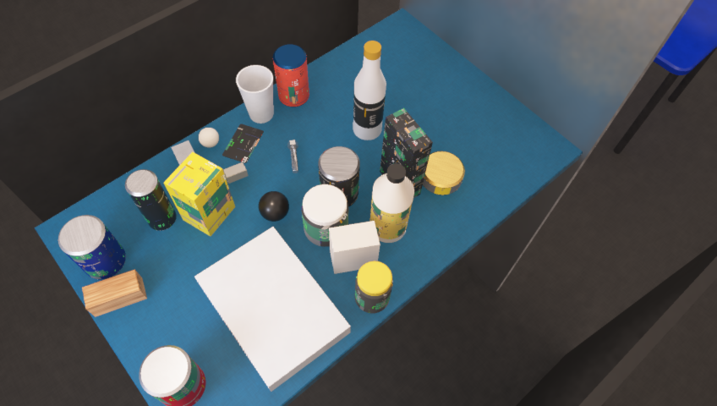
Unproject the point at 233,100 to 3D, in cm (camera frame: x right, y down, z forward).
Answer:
(-32.4, -26.7, 145.7)

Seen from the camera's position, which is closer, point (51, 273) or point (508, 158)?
point (508, 158)

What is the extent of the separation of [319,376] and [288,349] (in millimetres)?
77

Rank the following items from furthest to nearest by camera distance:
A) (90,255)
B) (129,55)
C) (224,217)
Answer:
(129,55)
(224,217)
(90,255)

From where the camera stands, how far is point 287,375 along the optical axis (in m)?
0.889

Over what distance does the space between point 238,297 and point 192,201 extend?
0.582 feet

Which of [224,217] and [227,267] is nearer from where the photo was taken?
[227,267]

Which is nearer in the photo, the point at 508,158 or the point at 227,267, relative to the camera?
the point at 227,267

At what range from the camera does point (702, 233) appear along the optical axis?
1968mm

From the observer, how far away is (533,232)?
1.464 meters

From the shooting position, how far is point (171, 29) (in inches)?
45.87

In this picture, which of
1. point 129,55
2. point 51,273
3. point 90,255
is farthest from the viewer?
point 51,273

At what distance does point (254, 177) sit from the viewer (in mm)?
1103

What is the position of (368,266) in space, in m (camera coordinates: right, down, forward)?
(0.016, 0.104, 0.910)

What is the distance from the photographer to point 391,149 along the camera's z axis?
3.309 feet

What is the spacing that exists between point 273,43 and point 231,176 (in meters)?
0.483

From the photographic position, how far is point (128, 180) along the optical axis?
0.936 m

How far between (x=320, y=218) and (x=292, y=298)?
0.142 metres

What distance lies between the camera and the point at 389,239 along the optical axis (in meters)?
1.029

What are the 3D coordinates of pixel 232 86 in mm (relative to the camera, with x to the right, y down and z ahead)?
(-318, -294, 1418)

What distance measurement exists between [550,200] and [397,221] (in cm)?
53.1

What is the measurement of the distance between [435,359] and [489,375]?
17.1 cm

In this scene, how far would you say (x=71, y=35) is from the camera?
2358 mm
